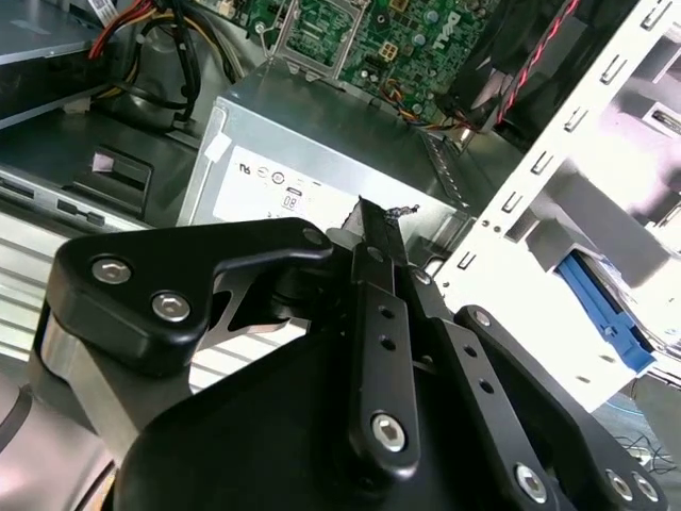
The spot at (594, 240) and the spot at (26, 226): which one is nearer to the camera?
It looks like the spot at (26, 226) is nearer.
what depth is the spot at (302, 204) at
No need to be exact.
Its depth is about 221 millimetres.
The spot at (534, 114) — depth? No need to be exact.
192 millimetres from the camera.
Tell me the distance from the viewpoint to the spot at (312, 430). No need to be exact.
67 millimetres, roughly.
Which one is less deep in the scene, the spot at (144, 232) or the spot at (230, 23)?
That would be the spot at (144, 232).
The spot at (26, 226) is how far from the spot at (144, 232)? No need to be exact.
I get 180 millimetres.
dist the spot at (534, 114) to the spot at (594, 240)? No need to be exact.
Just about 165 millimetres.
